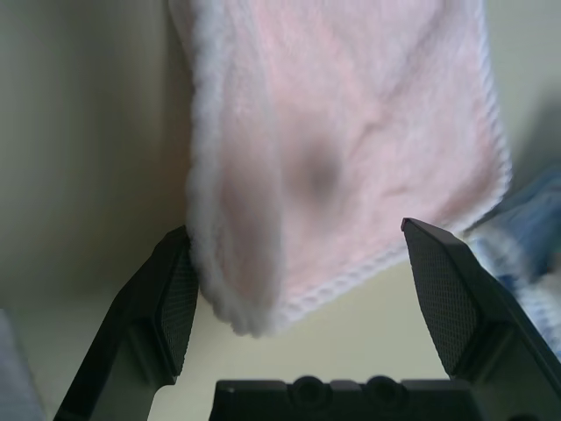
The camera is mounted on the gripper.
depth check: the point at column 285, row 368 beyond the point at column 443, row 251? Yes.
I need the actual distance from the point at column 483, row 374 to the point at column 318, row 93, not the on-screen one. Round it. 12cm.
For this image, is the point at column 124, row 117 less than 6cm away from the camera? No.
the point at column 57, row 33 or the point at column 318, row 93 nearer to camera The point at column 57, row 33.
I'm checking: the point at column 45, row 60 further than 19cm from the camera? No.
